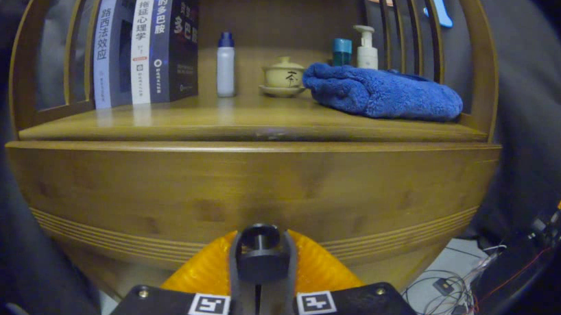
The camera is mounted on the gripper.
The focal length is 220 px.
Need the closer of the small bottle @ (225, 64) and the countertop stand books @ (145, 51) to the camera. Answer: countertop stand books
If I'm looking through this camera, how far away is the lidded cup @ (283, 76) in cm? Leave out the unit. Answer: 35.2
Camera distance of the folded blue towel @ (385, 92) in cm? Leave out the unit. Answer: 18.3
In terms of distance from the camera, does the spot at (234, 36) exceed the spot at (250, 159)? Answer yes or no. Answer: Yes
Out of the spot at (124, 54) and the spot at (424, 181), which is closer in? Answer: spot at (424, 181)
